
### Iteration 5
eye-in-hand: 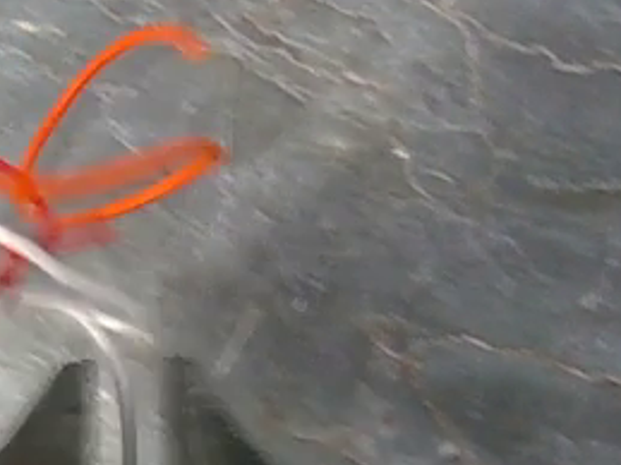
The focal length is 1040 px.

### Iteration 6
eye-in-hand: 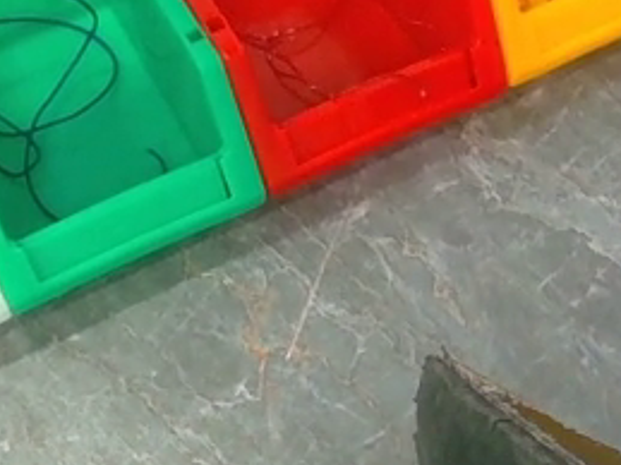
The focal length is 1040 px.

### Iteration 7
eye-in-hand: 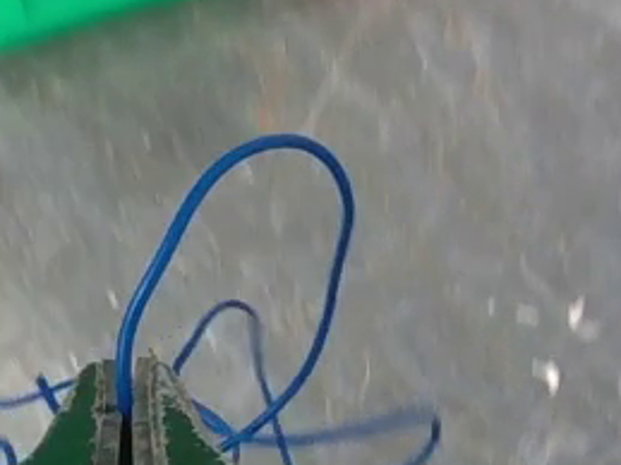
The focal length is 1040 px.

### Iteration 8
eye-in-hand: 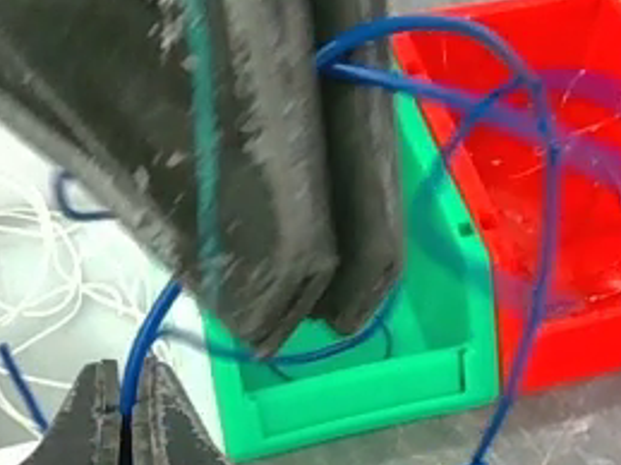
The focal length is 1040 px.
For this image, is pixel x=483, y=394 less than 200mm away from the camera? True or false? false
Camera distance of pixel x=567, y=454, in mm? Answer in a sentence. I'd estimate 484mm.
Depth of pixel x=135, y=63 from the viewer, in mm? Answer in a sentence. The depth is 118mm.
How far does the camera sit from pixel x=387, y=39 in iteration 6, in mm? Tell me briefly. 531mm or so.
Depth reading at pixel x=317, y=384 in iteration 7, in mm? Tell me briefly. Around 367mm.
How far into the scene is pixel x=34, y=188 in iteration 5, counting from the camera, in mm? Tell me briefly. Somewhere near 174mm.
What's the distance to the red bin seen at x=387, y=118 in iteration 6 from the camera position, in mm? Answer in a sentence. I'd estimate 469mm.
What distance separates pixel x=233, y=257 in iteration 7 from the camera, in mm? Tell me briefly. Estimated at 377mm.
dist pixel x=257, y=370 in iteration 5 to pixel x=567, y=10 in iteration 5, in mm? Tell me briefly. Roughly 68mm in a straight line.
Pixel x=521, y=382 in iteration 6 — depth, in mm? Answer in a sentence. It's roughly 447mm from the lens.
